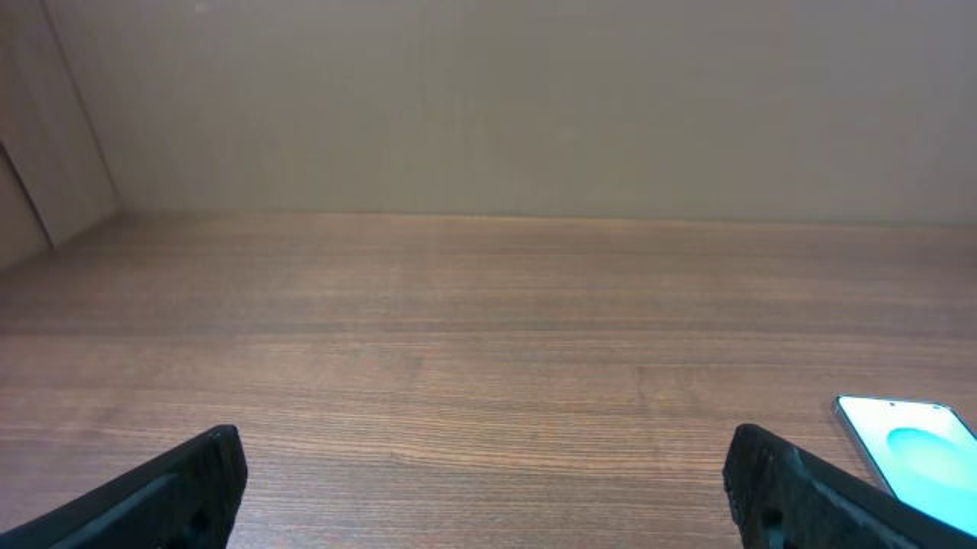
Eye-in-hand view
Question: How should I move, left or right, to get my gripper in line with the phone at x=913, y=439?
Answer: right

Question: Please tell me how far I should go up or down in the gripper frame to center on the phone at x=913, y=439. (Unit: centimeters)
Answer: down by 16

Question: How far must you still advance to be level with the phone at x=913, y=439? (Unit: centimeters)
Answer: 16

